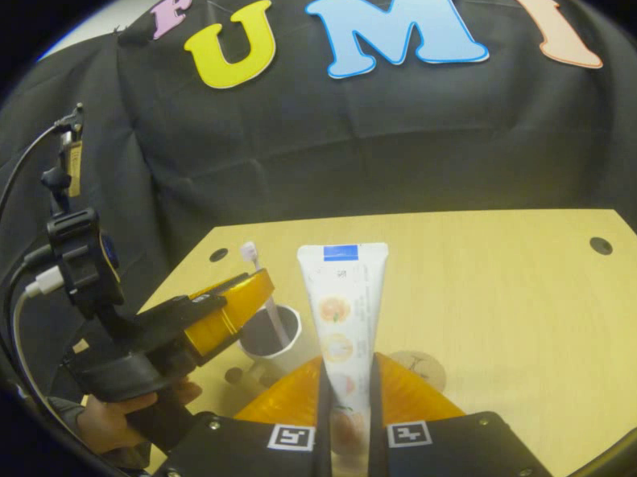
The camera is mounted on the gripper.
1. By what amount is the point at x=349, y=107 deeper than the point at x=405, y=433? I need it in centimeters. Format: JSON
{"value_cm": 45.9}
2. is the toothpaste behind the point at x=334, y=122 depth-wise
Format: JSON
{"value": false}
